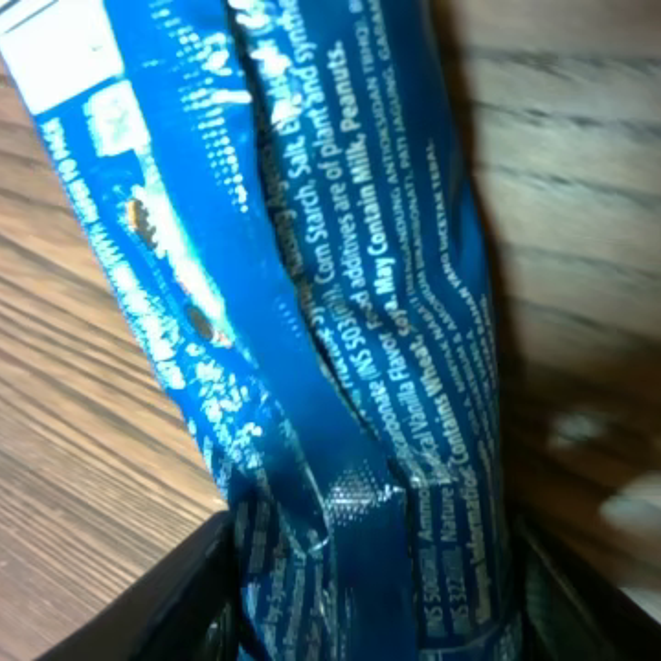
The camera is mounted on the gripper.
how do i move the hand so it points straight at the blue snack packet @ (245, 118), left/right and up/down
1.4cm left, 6.5cm up
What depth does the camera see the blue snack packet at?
6.5cm
